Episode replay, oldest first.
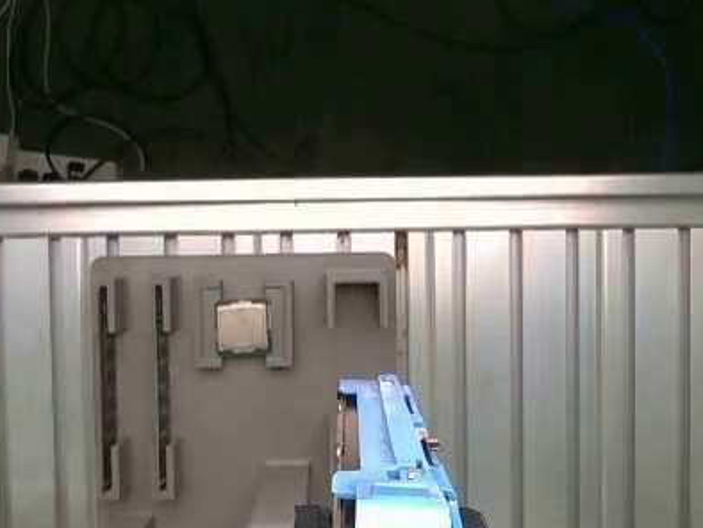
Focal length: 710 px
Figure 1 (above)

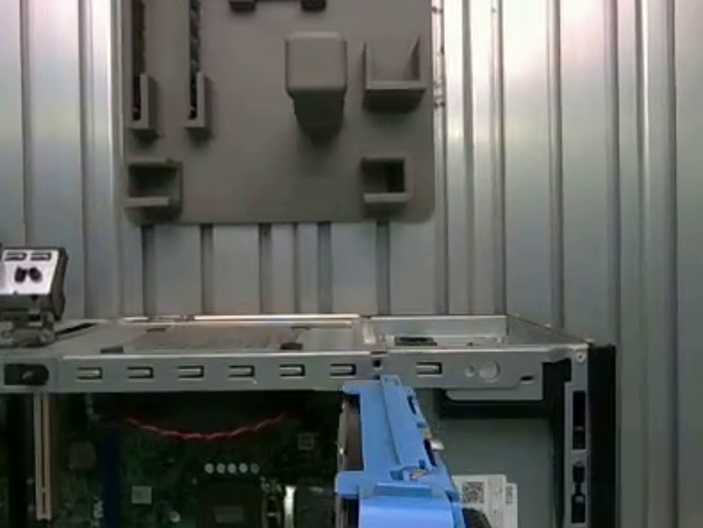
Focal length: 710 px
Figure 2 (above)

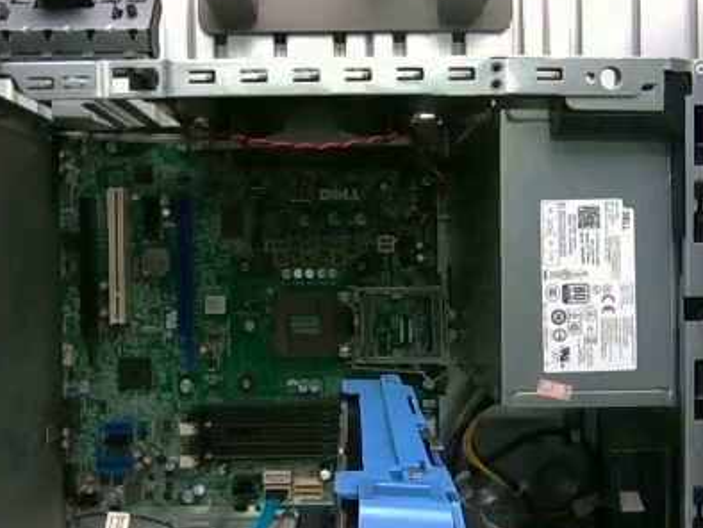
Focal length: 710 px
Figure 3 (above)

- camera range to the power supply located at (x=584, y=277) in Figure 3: 0.32m
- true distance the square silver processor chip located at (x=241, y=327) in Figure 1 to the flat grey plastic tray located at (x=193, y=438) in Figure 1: 0.08m
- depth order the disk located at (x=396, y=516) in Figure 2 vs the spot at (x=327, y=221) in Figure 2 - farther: The spot at (x=327, y=221) in Figure 2
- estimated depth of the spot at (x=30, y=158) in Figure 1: 1.32m
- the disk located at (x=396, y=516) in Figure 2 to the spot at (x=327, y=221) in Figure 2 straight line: 0.36m
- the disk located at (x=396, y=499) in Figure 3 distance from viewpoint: 0.13m
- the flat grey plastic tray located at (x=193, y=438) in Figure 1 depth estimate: 0.48m
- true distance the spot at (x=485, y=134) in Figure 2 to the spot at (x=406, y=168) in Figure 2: 0.08m
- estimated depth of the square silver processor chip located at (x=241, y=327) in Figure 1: 0.47m
